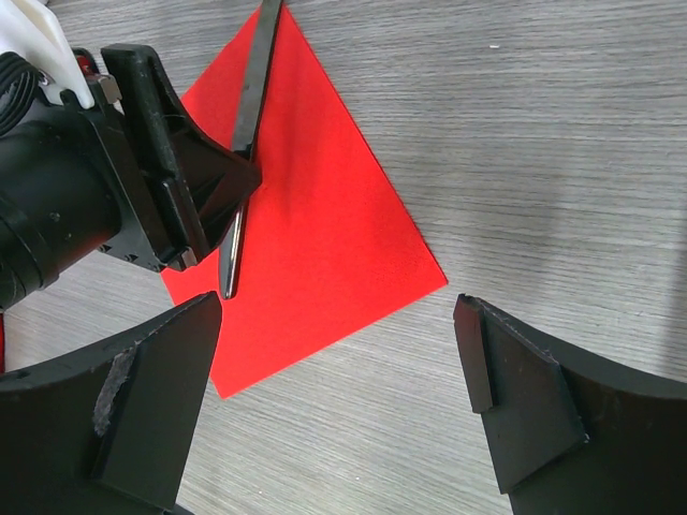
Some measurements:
nearer to lens (the surface at 245,160 / the surface at 234,443): The surface at 245,160.
nearer to lens (the surface at 497,74 / the surface at 18,454): The surface at 18,454.
nearer to lens (the surface at 633,474 / the surface at 210,413): The surface at 633,474.
the surface at 495,219 distance from viewpoint: 21.3 centimetres.
dist the surface at 245,160 to the surface at 234,443: 21.9 centimetres.
point-to-point distance the surface at 495,219–the surface at 497,74: 7.0 centimetres.
straight-line distance the surface at 210,413 to the surface at 18,454: 29.7 centimetres.
